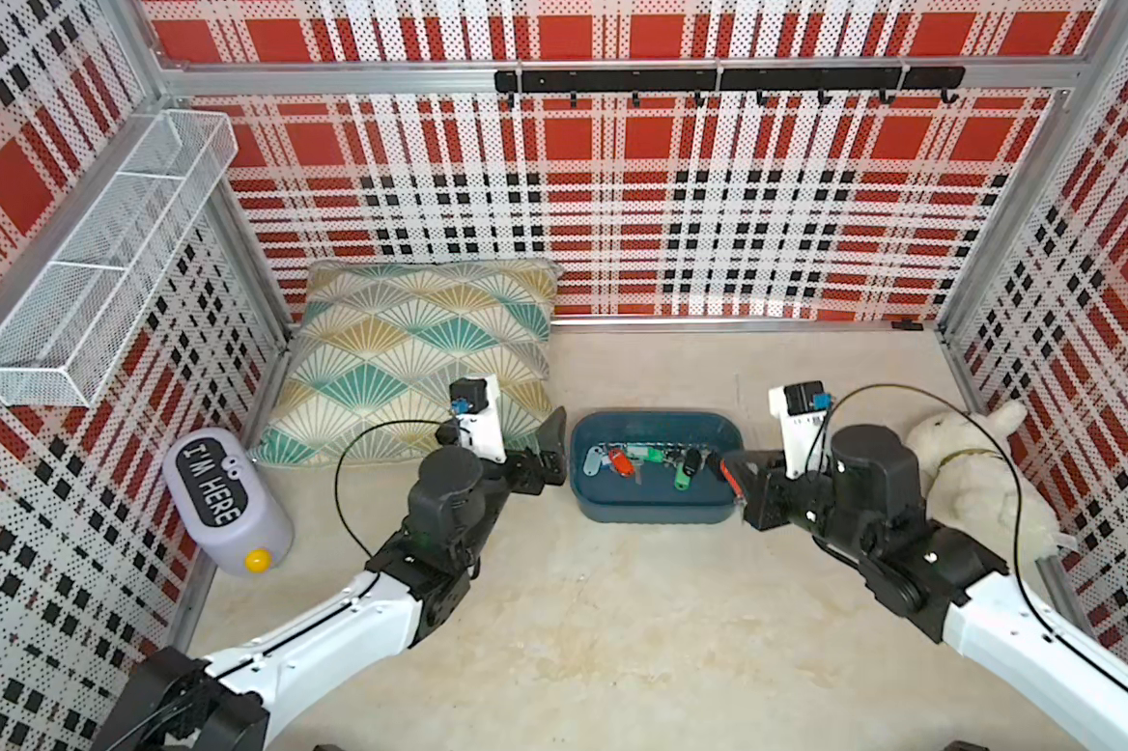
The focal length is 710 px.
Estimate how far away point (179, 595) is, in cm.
97.4
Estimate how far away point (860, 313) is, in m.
1.268
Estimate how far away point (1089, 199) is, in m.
0.941
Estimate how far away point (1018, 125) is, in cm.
99.1
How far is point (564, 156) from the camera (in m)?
1.045
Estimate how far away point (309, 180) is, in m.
1.066
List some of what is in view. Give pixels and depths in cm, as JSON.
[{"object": "lavender I'm here jug", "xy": [236, 519], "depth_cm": 87.6}, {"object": "white wire mesh shelf", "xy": [60, 336], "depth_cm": 70.3}, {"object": "black hook rail", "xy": [887, 80], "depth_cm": 90.1}]
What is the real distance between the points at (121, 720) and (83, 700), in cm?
47.2
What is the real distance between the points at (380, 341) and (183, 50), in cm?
43.7
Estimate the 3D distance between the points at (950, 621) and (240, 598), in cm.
82.4
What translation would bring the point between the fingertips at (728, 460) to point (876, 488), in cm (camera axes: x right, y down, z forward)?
8.1, 0.3, -20.8
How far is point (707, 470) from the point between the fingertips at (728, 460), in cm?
26.0
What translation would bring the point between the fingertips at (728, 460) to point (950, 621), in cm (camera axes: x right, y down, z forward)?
12.0, 9.8, -25.0
